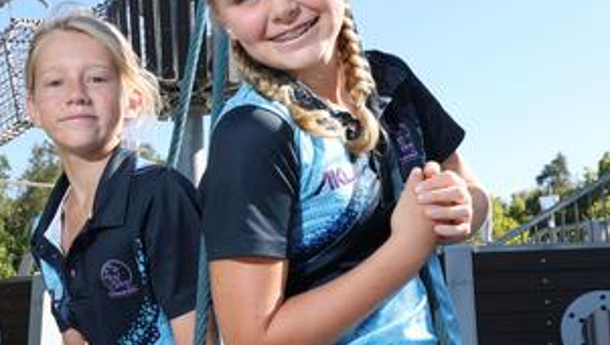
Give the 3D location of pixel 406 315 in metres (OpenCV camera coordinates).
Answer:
(0.13, 0.19, 1.25)

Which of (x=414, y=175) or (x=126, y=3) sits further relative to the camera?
(x=126, y=3)

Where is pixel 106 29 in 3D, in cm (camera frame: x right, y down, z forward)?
(-41, -29, 189)

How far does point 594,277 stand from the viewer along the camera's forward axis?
24.2ft

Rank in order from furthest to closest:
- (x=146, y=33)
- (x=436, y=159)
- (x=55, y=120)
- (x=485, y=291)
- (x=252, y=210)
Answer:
1. (x=146, y=33)
2. (x=485, y=291)
3. (x=55, y=120)
4. (x=436, y=159)
5. (x=252, y=210)

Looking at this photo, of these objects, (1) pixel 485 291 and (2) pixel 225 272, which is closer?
(2) pixel 225 272

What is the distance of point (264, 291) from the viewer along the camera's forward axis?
3.78 feet

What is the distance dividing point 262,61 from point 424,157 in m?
0.29

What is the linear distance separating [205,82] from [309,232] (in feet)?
30.2

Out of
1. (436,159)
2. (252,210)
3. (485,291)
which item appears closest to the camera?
(252,210)

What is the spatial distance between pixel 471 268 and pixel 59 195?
5.71 metres

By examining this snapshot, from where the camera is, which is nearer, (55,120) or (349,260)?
(349,260)

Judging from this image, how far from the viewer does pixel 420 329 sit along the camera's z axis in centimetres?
126

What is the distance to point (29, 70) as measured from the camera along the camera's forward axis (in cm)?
188

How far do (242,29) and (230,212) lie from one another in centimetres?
30

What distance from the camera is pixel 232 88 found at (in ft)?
5.35

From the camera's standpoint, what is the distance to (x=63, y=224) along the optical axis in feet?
6.31

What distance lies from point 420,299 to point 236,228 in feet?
0.97

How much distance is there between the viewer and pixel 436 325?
1.26 metres

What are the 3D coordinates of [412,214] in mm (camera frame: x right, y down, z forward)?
(125, 49, 1141)

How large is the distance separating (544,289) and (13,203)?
4225 centimetres

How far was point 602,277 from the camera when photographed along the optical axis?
7.36 meters

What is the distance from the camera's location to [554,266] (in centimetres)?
737
